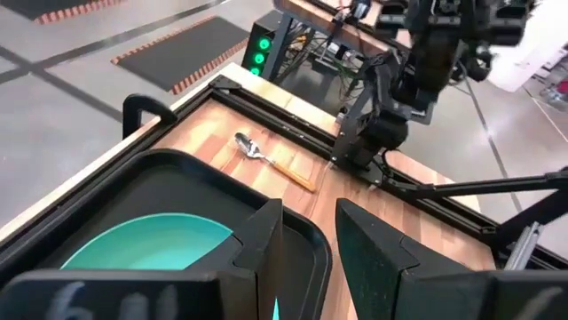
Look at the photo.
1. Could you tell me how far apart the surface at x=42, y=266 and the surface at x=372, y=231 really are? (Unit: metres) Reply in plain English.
Just about 0.41 m.
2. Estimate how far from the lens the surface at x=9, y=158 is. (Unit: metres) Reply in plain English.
Roughly 1.27 m from the viewpoint.
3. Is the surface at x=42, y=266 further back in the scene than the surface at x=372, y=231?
yep
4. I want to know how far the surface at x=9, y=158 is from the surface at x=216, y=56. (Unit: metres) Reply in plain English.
That's roughly 1.60 m.
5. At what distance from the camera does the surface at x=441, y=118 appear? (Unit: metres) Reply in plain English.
Its depth is about 3.32 m.
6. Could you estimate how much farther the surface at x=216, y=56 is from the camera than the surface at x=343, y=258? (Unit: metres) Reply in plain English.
Depth difference is 2.34 m.
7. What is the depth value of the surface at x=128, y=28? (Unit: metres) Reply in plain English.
It's roughly 2.28 m from the lens.
